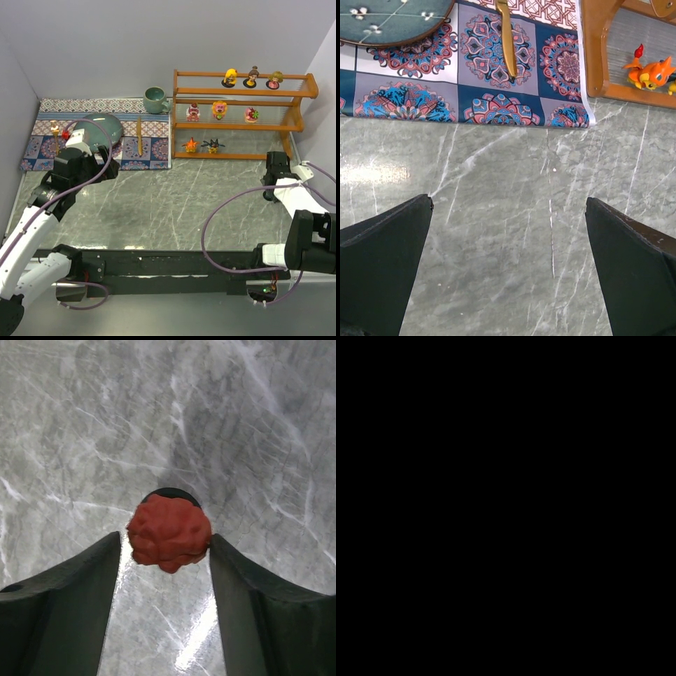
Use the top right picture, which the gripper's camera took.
Compared with the spot at <485, 301>, is the spot at <673, 110> farther from the camera?
A: Yes
B: No
-> A
Give the depth of the spot at <402, 145> relative to the camera.
A: 21.1 inches
B: 7.8 inches
C: 12.8 inches
-> C
What's the camera depth reading for the orange creature at <653, 70>?
A: 15.0 inches
B: 4.2 inches
C: 6.4 inches
D: 9.8 inches
-> A
Next, the distance between the spot at <485, 301> and the orange creature at <653, 70>.
A: 9.6 inches
B: 15.2 inches
-> B
Estimate the distance between the camera and the spot at <603, 77>.
A: 10.0 inches
B: 6.4 inches
C: 15.6 inches
-> C
